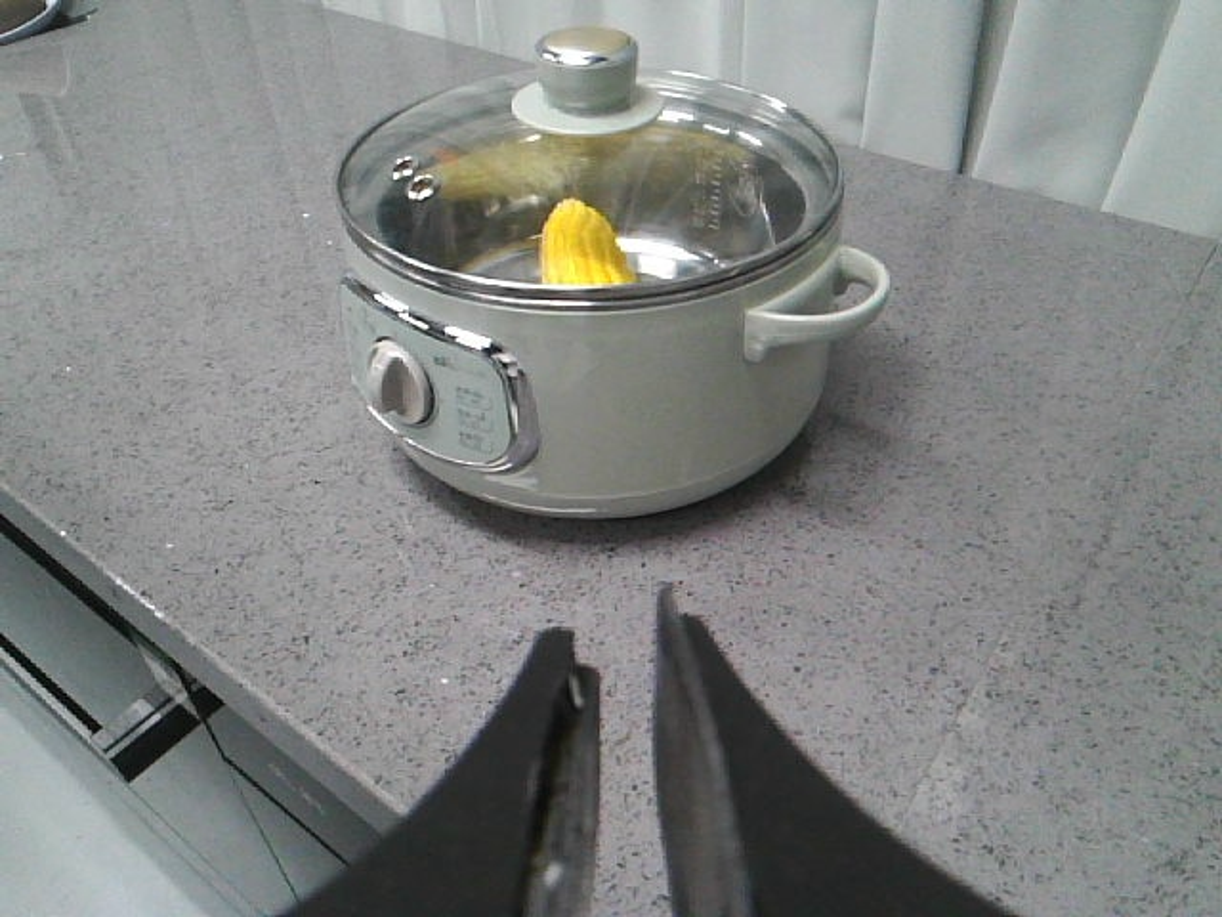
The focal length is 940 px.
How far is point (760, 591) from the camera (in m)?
0.428
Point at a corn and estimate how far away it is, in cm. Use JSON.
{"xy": [579, 253], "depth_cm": 47.8}
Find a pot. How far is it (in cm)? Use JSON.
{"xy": [548, 396], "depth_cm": 38.7}
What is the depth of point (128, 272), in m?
0.654
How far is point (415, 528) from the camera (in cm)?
46.2
